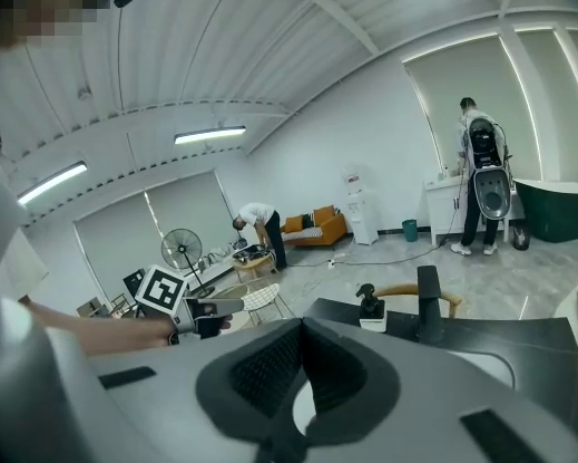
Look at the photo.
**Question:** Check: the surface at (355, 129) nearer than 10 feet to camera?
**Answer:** Yes.

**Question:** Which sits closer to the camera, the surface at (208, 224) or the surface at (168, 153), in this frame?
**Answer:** surface at (168, 153)

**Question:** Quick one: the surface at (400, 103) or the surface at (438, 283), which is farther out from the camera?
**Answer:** surface at (400, 103)

